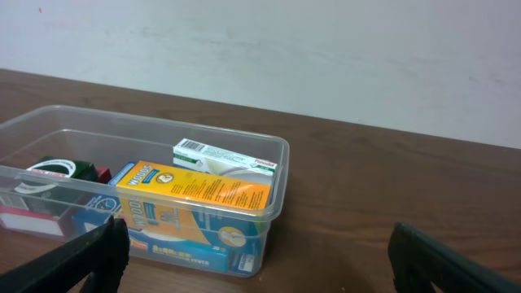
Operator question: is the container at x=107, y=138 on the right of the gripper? nope
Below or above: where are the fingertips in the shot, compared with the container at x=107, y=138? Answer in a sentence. The fingertips appear below the container at x=107, y=138 in the shot.
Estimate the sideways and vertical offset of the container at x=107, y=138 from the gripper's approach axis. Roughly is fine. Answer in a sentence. The alignment correction needed for the container at x=107, y=138 in the gripper frame is 20 centimetres left and 6 centimetres down.
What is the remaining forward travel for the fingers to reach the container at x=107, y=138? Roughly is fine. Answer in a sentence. Along the tool axis, the container at x=107, y=138 sits beyond the tool tip by 24 centimetres.
